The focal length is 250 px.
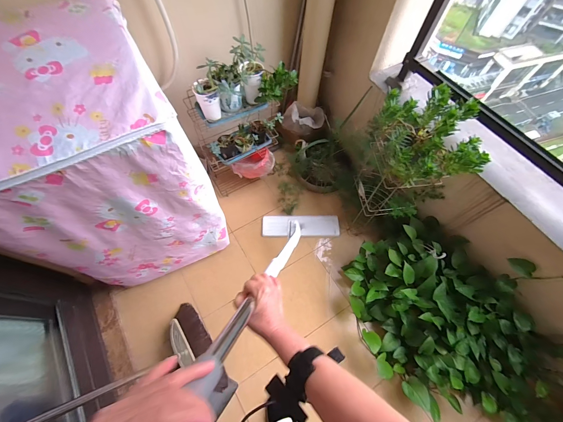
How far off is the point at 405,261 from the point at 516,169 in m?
0.505

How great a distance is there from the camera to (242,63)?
93.0cm

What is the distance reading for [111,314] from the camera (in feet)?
3.427

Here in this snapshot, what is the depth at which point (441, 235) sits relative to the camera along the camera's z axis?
1.088 m

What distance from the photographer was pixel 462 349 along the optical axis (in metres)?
0.927

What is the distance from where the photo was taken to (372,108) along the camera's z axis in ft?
3.709

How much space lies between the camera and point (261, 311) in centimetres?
42.5

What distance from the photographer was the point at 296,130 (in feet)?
4.575

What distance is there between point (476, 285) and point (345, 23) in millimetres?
1216

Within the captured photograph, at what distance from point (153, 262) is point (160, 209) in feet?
1.084

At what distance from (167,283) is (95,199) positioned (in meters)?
0.609

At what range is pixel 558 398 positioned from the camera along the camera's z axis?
3.165ft

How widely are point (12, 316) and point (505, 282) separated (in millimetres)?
1669

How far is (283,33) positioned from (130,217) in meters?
1.002

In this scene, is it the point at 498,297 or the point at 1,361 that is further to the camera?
the point at 498,297

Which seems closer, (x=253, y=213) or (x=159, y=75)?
(x=159, y=75)

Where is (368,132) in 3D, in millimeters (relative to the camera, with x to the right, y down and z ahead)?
(388, -347, 1126)

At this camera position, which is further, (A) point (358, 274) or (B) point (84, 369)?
(A) point (358, 274)

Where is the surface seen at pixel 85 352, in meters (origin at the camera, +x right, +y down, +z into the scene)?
(-0.675, 0.488, 0.873)

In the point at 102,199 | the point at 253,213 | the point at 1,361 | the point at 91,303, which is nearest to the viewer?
the point at 102,199

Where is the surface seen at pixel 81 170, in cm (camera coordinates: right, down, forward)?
(-43.1, -8.8, 54.6)

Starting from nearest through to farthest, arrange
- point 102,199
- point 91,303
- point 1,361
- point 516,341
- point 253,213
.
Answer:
point 102,199, point 1,361, point 516,341, point 91,303, point 253,213

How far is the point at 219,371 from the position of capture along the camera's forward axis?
27.0 centimetres
